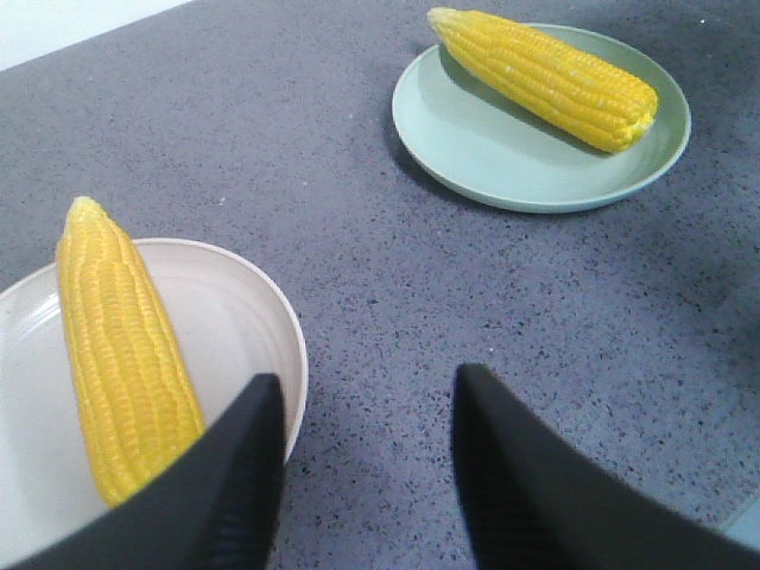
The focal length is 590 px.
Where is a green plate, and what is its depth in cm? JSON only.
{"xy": [487, 149], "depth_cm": 39.9}
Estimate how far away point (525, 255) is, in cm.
34.8
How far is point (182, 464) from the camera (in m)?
0.083
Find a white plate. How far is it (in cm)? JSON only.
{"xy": [235, 323], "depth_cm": 32.2}
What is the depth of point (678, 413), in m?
0.284
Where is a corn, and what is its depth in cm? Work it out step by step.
Pixel: (563, 83)
Edge pixels: (521, 106), (555, 38)
Apparent size = sqrt((555 - 521)^2 + (106 - 38)^2) = 76 px
Real size: about 4.8 cm
Distance from the camera = focal length * real size / apparent size = 590 * 4.8 / 76 = 37.3 cm
